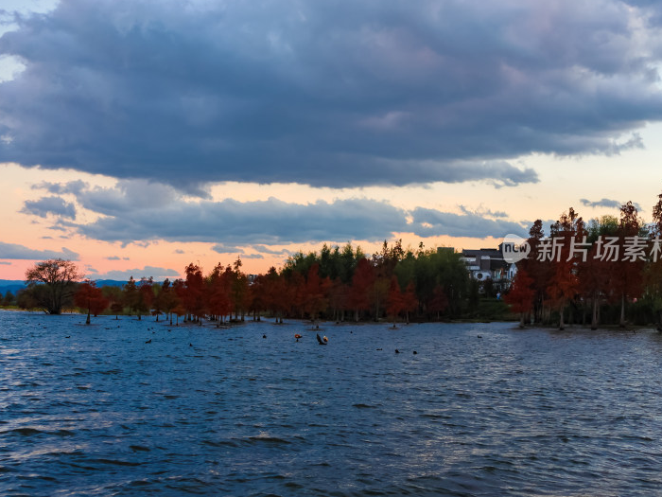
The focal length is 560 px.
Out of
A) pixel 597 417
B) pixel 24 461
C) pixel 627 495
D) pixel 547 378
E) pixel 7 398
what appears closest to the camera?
pixel 627 495

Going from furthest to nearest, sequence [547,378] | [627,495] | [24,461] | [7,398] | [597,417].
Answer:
[547,378] > [7,398] > [597,417] > [24,461] > [627,495]

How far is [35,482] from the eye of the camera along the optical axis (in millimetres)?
19973

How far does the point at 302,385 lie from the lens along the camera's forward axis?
147 ft

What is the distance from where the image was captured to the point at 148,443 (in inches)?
1002

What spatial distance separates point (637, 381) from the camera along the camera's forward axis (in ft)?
154

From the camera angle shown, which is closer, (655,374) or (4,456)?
(4,456)

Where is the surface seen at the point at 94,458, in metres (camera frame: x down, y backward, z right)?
(8.68, -23.09, -9.78)

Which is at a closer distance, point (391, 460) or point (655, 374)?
point (391, 460)

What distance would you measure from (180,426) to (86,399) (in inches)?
483

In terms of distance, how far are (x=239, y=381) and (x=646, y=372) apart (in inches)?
1518

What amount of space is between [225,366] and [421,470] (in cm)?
4278

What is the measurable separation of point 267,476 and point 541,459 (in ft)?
36.7

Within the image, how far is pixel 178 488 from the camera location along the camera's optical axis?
1927 centimetres

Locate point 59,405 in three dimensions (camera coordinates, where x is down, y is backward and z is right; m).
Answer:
(10.10, -35.93, -17.46)

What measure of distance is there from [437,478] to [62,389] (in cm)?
3382

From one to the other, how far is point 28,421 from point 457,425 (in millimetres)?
23267

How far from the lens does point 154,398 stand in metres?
38.6

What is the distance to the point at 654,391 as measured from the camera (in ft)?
137

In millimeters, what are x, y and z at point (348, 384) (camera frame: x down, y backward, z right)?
(11148, -45582, 1433)

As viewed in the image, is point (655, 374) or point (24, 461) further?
point (655, 374)

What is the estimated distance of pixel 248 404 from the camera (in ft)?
119

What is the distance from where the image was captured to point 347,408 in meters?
34.5
